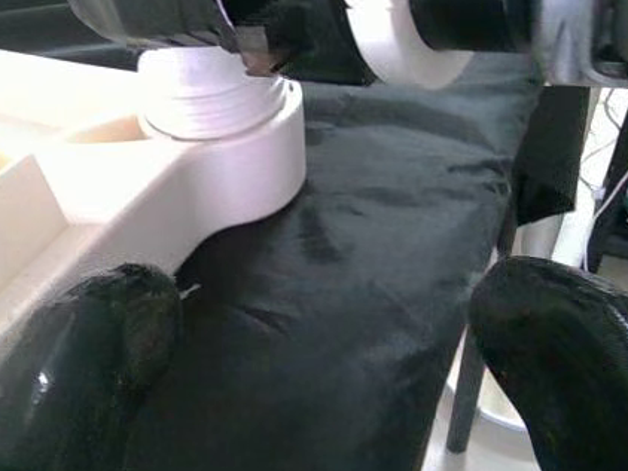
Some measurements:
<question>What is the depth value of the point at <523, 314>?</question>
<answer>3.4 in</answer>
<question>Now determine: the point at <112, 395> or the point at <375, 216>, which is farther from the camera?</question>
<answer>the point at <375, 216></answer>
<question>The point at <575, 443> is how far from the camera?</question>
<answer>3.0 in</answer>
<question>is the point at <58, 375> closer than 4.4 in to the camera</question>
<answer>yes</answer>
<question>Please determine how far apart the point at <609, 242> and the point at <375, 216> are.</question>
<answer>31.9 in</answer>
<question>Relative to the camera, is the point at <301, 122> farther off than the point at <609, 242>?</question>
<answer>no</answer>
